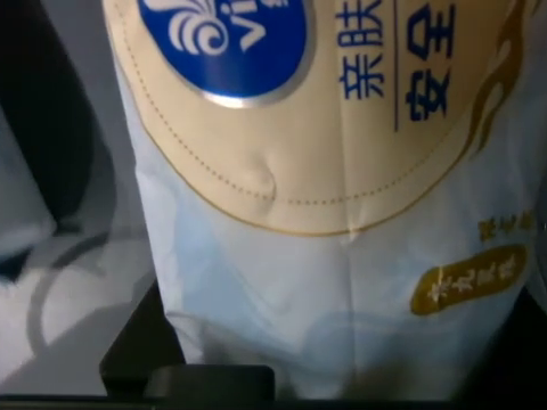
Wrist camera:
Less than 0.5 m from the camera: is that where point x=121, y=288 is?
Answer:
Yes
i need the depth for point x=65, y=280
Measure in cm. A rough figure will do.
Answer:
Approximately 19 cm
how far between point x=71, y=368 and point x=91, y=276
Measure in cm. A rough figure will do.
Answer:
Approximately 5 cm
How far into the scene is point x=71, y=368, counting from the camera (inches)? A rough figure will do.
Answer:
Approximately 8 in
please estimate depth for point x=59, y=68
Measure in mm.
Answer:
Approximately 194 mm
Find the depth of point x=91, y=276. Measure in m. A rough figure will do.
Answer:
Approximately 0.20 m
